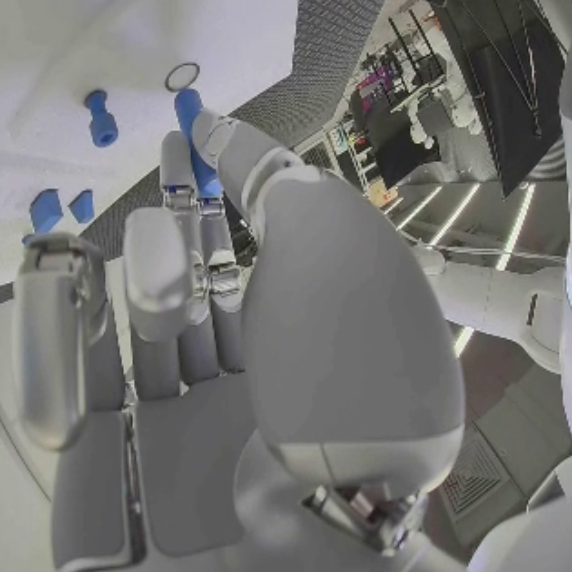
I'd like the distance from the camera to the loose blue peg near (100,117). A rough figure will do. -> about 0.08 m
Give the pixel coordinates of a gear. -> I'd need a view that shows the gear, and this one doesn't.
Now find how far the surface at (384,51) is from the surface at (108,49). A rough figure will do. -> about 2.58 m
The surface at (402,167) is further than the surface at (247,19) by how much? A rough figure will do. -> about 2.72 m
